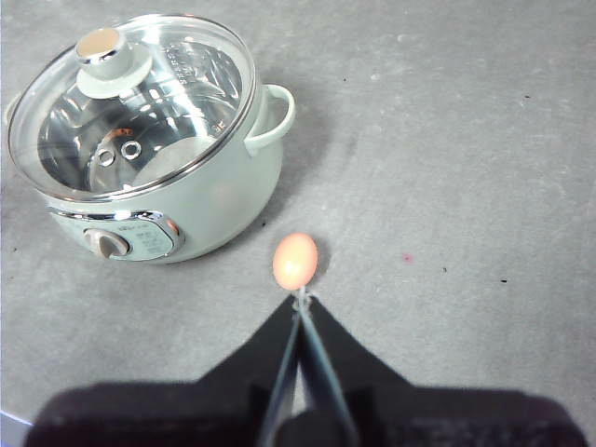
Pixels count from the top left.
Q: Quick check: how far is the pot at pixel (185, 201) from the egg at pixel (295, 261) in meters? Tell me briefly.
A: Roughly 0.114 metres in a straight line.
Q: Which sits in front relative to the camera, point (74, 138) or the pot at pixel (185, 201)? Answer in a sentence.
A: The pot at pixel (185, 201) is closer to the camera.
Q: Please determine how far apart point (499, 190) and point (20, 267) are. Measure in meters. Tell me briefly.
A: Best guess: 0.536 metres.
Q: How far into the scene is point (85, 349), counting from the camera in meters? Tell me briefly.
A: 0.417 metres from the camera.
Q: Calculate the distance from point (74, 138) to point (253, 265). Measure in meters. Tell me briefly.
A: Looks like 0.231 metres.
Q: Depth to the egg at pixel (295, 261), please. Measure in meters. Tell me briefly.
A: Looks like 0.395 metres.
